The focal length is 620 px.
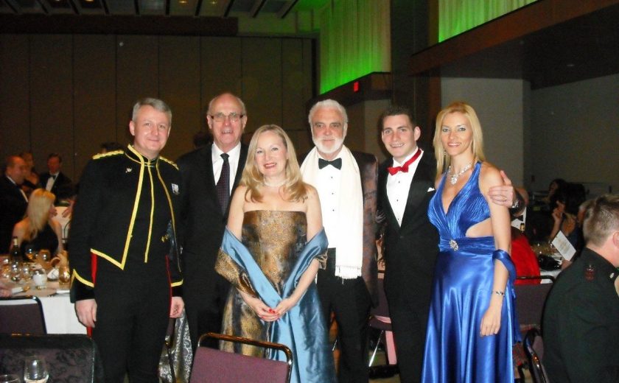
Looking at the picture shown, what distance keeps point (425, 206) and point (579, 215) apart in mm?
1487

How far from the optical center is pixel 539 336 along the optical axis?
8.97 feet

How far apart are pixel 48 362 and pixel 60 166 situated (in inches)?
411

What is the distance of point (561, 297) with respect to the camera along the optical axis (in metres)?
2.36

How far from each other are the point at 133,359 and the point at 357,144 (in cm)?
775

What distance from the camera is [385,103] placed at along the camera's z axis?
9789 mm

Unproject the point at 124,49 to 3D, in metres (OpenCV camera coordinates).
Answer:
(-3.80, -2.91, 12.61)

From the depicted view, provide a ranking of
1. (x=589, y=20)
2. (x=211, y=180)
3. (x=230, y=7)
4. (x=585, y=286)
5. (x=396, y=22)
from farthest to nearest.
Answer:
1. (x=230, y=7)
2. (x=396, y=22)
3. (x=589, y=20)
4. (x=211, y=180)
5. (x=585, y=286)

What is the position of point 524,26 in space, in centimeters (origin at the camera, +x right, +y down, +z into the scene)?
(197, -152, 565)

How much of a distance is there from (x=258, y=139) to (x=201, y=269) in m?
0.78

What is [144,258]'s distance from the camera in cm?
288

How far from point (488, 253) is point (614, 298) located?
63 cm

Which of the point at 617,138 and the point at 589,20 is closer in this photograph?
the point at 589,20

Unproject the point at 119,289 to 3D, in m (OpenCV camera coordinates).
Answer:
(-0.87, 0.45, 2.81)

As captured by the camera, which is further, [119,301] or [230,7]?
[230,7]

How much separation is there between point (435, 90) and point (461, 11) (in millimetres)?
1051

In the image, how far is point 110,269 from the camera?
2834 millimetres

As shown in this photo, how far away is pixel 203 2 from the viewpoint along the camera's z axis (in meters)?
11.1

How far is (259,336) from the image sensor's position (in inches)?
118

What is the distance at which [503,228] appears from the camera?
9.12 ft

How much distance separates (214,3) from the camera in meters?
11.2

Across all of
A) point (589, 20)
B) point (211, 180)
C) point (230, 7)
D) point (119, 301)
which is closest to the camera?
point (119, 301)

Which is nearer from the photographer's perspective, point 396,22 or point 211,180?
point 211,180
